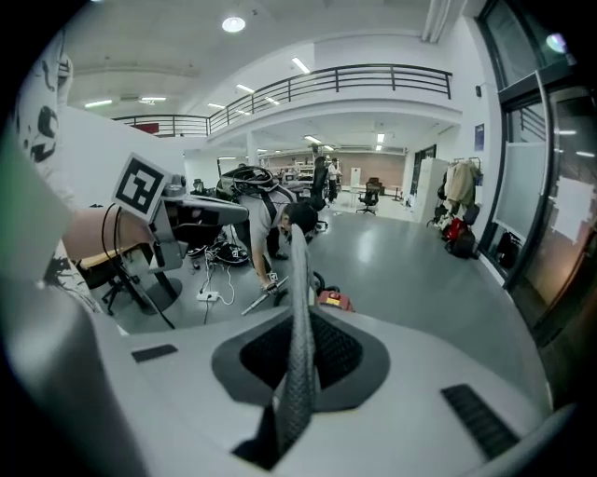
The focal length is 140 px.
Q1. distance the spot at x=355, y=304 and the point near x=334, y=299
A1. Approx. 0.57 m

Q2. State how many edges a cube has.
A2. A cube has 12 edges.

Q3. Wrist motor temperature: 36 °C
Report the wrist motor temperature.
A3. 36 °C

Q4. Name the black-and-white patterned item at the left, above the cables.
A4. It is a square fiducial marker.

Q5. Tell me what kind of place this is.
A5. It is a large indoor workspace with a smooth grey floor and an upper level.

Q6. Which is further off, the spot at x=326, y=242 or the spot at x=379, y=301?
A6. The spot at x=326, y=242

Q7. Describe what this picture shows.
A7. A fisheye view of a large indoor room shows a person in a dark cap bending down toward the floor, with equipment and cables on the left, clothes hanging on the right and a railed balcony above.

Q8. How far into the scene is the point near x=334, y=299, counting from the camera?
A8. Approx. 0.68 m

